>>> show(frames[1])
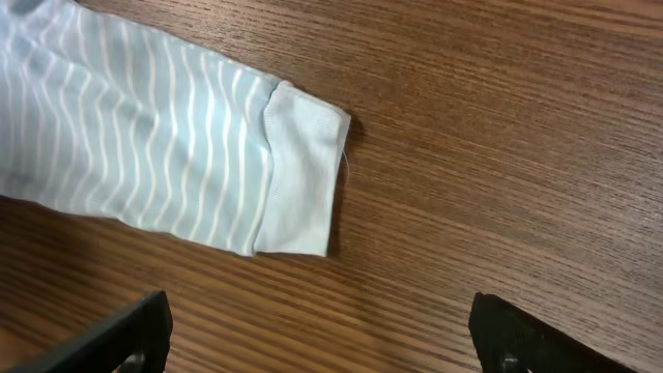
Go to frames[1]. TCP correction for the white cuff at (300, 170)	1.3 centimetres left, 1.5 centimetres up
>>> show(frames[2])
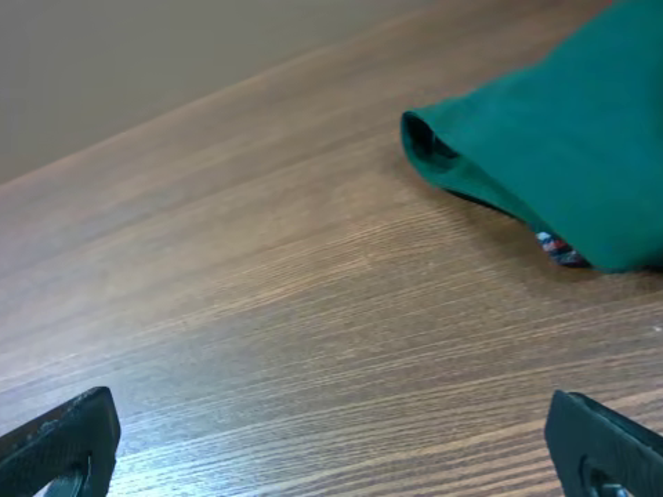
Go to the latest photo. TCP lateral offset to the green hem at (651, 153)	15.1 centimetres right
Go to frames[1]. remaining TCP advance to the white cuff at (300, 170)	6.7 centimetres
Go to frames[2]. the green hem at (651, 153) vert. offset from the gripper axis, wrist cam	2.2 centimetres up
